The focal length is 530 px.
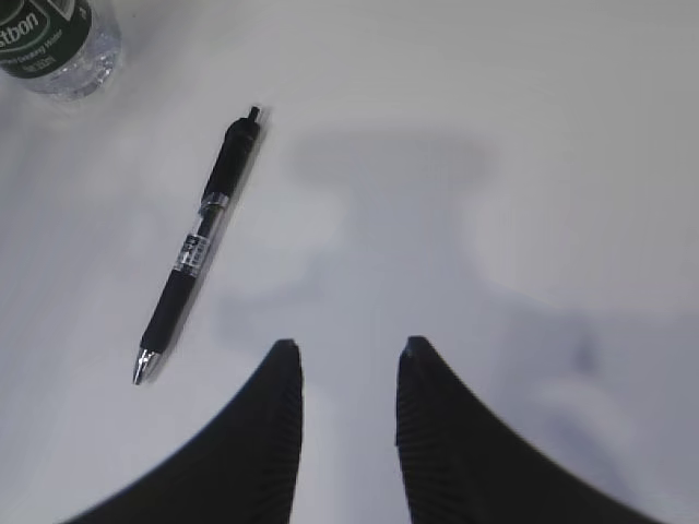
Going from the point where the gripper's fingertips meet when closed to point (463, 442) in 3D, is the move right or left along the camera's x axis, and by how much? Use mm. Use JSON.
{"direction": "right", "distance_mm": 17}

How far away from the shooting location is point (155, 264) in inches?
10.75

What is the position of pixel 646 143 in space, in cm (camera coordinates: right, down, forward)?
(12.8, -4.2, 23.4)

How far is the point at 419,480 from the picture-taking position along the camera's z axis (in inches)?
3.73

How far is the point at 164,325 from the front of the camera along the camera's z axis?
25.0cm

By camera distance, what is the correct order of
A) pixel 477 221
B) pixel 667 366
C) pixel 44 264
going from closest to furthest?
pixel 667 366
pixel 477 221
pixel 44 264

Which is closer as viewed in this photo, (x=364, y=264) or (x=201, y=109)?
(x=364, y=264)

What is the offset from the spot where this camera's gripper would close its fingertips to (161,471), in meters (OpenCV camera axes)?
(-0.024, 0.004, -0.051)

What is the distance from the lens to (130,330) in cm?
26.5

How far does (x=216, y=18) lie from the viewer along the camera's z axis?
0.32 metres

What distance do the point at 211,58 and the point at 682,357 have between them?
0.897 feet

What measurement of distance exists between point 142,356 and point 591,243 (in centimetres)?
20.5

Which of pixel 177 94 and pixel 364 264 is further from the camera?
pixel 177 94

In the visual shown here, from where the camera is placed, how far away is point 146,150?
298mm

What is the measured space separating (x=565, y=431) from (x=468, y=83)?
6.42 inches

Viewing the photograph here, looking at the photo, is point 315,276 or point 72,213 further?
point 72,213

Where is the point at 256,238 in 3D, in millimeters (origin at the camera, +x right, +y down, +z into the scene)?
(-47, -1, 264)

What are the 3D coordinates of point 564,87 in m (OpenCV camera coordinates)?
(0.099, -0.072, 0.252)

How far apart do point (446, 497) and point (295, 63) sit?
0.850ft

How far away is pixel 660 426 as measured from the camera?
0.654 feet

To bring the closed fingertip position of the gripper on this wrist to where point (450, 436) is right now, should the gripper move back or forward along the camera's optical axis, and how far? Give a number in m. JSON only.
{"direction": "back", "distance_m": 0.042}

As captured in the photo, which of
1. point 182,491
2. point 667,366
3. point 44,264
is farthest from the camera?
point 44,264

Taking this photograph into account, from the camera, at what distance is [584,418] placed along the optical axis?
0.21m

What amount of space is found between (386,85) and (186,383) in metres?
0.17

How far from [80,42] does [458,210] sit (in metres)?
0.22

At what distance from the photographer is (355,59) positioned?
284 millimetres

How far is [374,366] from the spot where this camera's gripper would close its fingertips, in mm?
114
